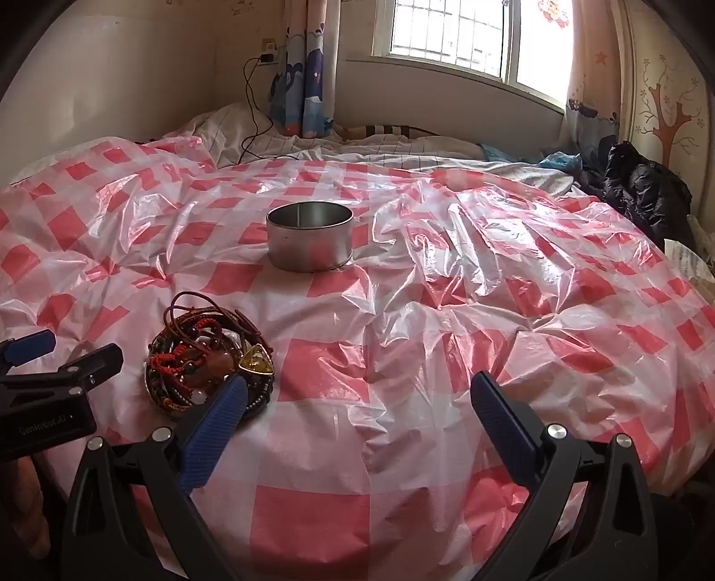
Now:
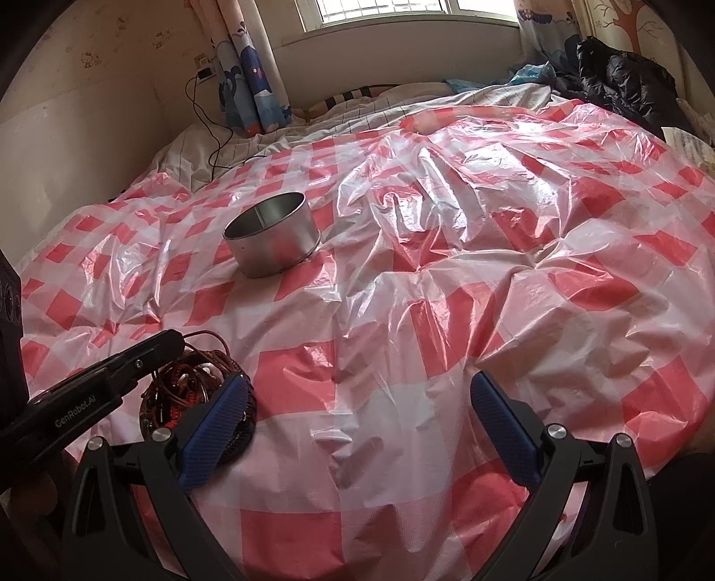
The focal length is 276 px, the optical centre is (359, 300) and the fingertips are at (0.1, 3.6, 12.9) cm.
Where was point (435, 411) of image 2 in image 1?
[461, 417]
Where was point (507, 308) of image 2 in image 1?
[513, 355]
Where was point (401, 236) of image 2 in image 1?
[427, 275]
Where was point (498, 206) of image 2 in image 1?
[511, 273]
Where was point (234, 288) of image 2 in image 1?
[263, 272]
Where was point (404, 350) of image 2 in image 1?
[436, 366]
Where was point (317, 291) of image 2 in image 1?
[353, 300]
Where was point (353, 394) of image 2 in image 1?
[386, 394]
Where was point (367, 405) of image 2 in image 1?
[405, 403]
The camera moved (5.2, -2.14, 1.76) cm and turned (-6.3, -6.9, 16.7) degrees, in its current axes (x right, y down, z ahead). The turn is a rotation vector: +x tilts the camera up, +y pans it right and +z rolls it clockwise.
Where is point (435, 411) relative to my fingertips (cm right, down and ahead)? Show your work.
Same point in image 1: (461, 417)
Lens distortion: too large to triangulate
Estimated depth ≈ 11.6 cm
Right of the camera ≈ 3.5 cm
Down from the camera ≈ 5.1 cm
From the fingertips = (right, down, depth) - fingertips = (3.5, 5.1, 11.6) - (0.1, 3.6, 12.9) = (3.4, 1.5, -1.3) cm
If I closed now, would that point be between the fingertips? maybe
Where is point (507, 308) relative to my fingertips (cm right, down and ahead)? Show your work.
Same point in image 1: (513, 355)
Lens distortion: too large to triangulate
Estimated depth ≈ 14.5 cm
Right of the camera ≈ 8.7 cm
Down from the camera ≈ 0.5 cm
From the fingertips = (right, down, depth) - fingertips = (8.7, 0.5, 14.5) - (0.1, 3.6, 12.9) = (8.6, -3.1, 1.6) cm
If I closed now, would that point be between the fingertips? no
